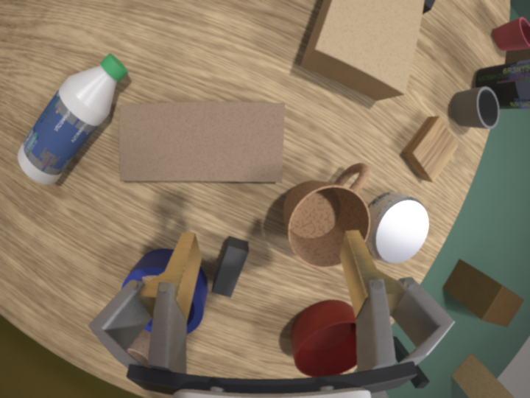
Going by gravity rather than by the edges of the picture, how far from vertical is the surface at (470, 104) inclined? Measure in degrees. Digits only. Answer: 2
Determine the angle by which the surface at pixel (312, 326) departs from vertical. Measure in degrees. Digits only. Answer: 1
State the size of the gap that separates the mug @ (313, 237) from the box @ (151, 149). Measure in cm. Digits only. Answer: 1.6
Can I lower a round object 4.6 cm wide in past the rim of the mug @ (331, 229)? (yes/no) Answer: yes
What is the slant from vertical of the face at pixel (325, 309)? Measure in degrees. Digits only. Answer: 5
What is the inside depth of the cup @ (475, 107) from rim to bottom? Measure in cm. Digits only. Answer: 4.6
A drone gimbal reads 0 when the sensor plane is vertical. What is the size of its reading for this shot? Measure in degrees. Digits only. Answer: 76
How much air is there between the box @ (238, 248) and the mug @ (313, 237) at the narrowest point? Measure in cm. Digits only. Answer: 4.4
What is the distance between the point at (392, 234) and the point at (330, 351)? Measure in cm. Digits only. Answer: 20.3
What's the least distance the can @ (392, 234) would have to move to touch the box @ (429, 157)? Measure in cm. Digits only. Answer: 3.1
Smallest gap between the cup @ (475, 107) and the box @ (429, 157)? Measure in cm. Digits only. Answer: 3.6
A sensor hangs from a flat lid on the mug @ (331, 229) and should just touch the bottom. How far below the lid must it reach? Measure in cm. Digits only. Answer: 6.1
